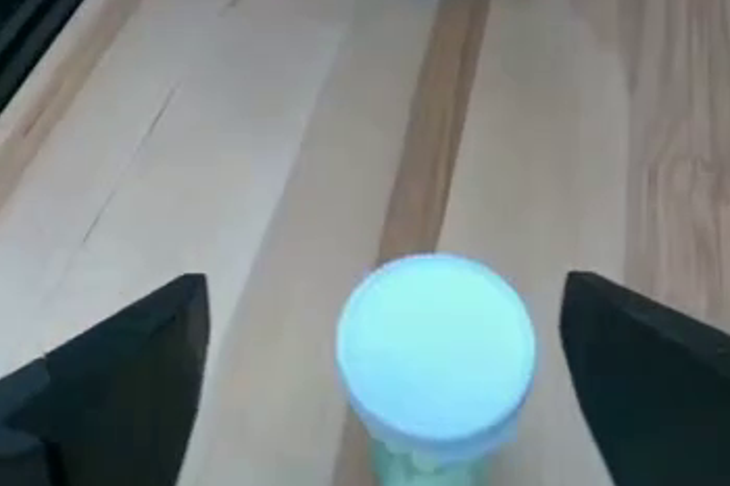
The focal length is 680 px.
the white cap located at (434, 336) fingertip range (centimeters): 2.1
